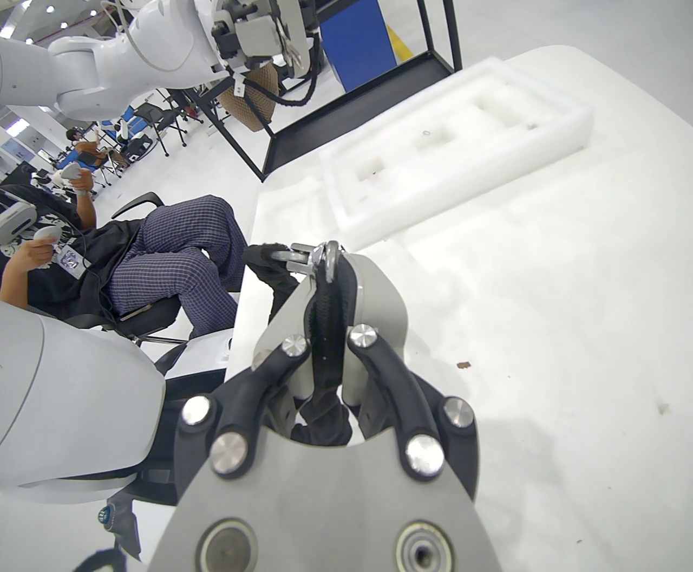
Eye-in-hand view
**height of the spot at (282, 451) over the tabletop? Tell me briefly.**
Its height is 20 centimetres.

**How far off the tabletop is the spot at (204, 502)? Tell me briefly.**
Its height is 21 centimetres.

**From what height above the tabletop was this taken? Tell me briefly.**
The camera is at 26 centimetres.

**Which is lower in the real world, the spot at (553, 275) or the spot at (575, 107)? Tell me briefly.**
The spot at (553, 275) is lower.

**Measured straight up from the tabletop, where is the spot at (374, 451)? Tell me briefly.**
It's 19 centimetres up.

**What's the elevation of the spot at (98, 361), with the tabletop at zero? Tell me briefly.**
Its height is 9 centimetres.

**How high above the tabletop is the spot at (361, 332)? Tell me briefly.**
Its height is 18 centimetres.

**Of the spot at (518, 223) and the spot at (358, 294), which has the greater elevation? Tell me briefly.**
The spot at (358, 294) is higher.

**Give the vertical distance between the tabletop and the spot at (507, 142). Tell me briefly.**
It's 4 centimetres up.

